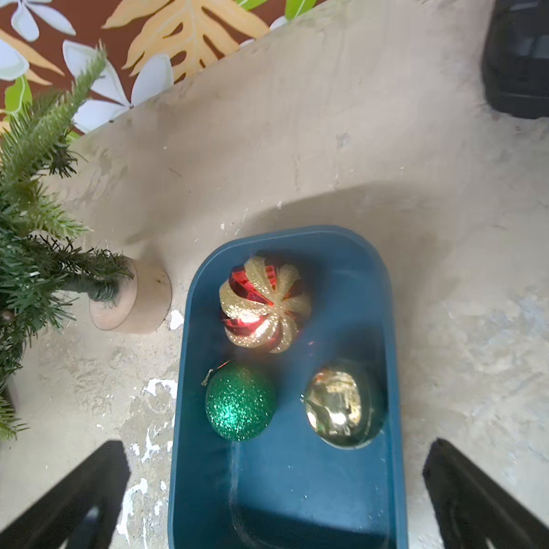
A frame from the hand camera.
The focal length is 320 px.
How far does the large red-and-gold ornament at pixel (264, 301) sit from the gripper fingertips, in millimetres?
137
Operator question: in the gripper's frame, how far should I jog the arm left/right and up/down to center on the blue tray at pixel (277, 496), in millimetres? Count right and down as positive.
[1, 180]
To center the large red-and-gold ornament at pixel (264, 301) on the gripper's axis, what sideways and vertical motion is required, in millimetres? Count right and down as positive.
[-8, 27]
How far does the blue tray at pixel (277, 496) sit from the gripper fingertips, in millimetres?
204
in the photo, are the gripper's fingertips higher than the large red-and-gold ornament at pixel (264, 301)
no
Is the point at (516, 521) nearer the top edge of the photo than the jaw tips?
no
